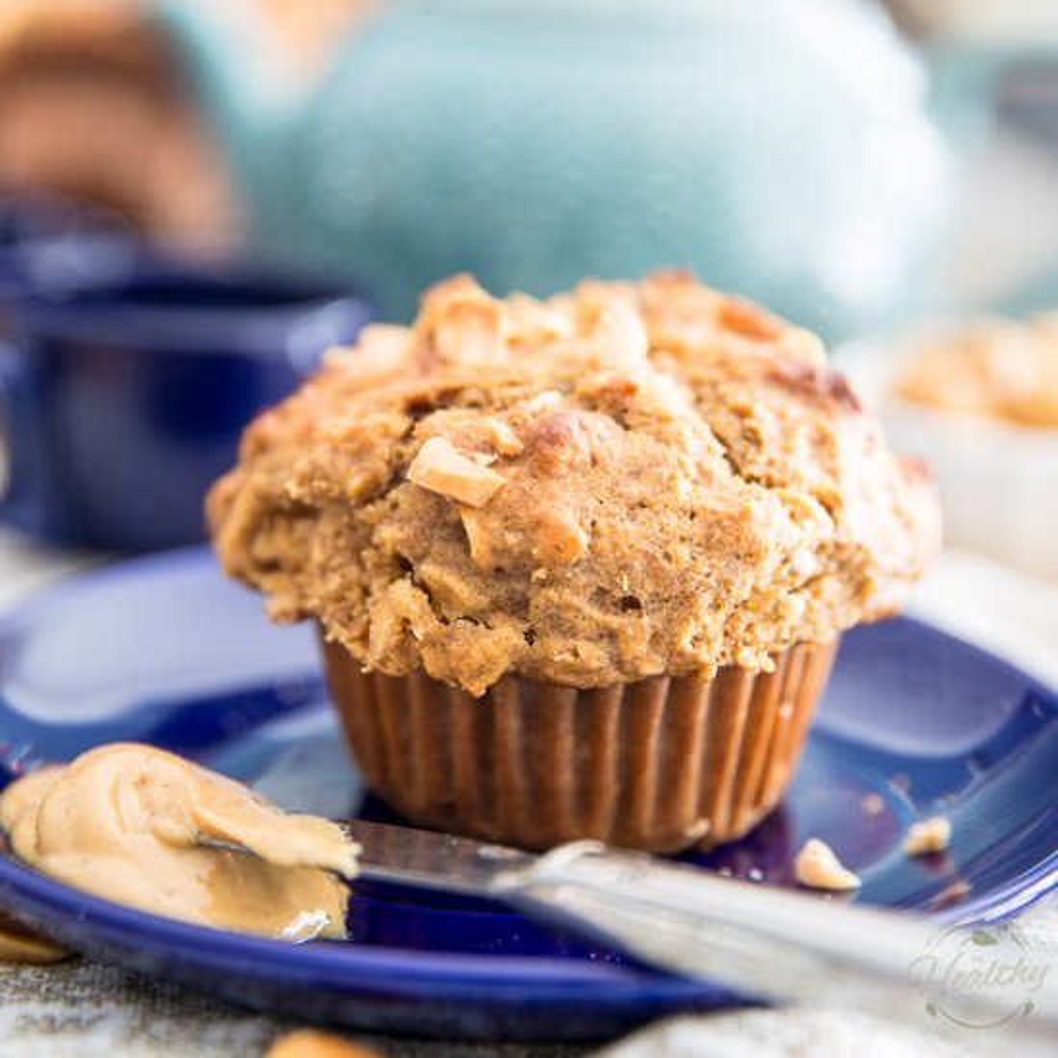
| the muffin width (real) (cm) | 8.2 |
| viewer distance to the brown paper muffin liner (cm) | 27.6 |
